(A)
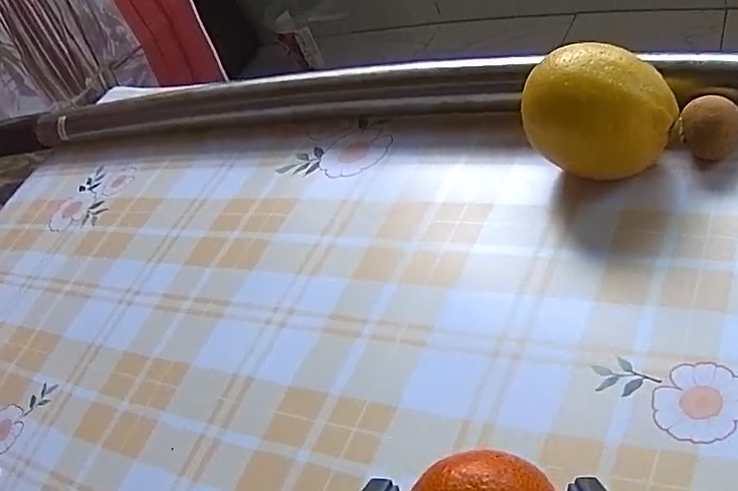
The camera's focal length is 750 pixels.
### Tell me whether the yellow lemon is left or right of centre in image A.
Right.

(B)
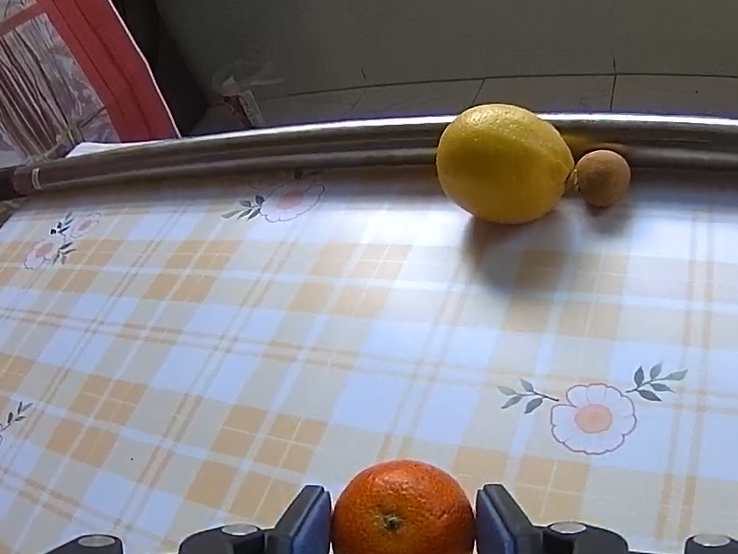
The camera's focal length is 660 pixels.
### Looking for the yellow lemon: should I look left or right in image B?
Right.

